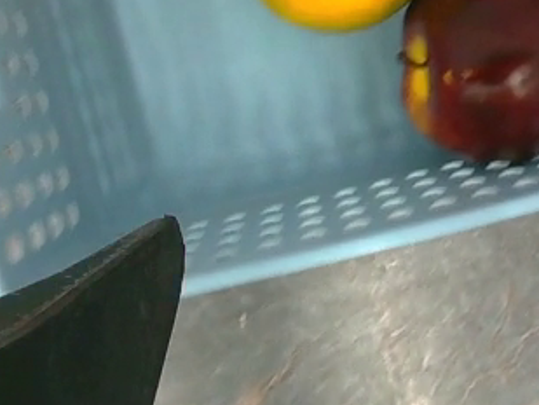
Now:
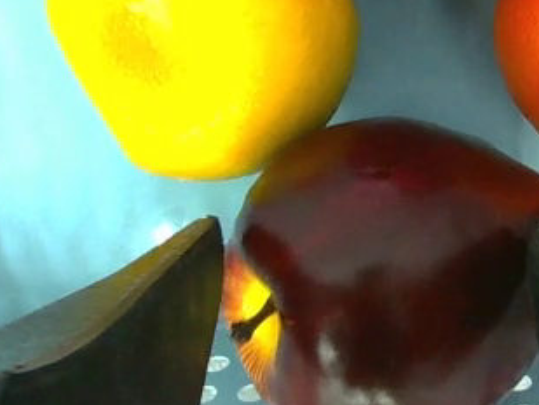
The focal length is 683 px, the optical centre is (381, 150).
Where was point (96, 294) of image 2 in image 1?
on the gripper
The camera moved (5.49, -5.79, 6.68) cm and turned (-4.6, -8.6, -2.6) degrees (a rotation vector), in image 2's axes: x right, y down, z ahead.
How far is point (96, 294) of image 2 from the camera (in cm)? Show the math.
Match in image 1: it moves with the camera, so can't triangulate
Depth by eye ~ 10.0 cm
